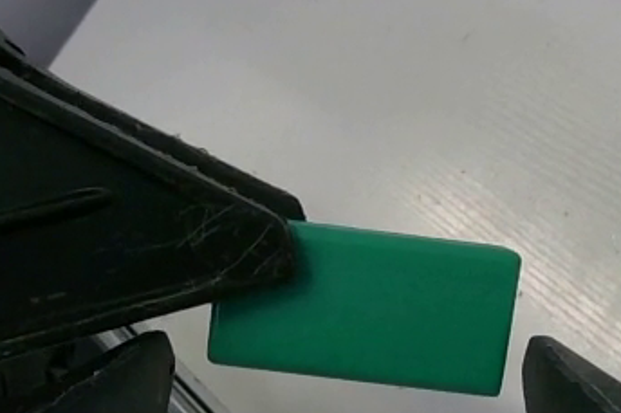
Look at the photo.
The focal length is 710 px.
**Question:** What's the depth to the notched green block at column 381, row 307?
A: 10 inches
B: 20 inches
C: 5 inches
**Answer:** C: 5 inches

**Question:** Gripper pointing at the notched green block at column 381, row 307 with under 1.5 inches of offset from its axis?
A: Yes
B: No
**Answer:** A: Yes

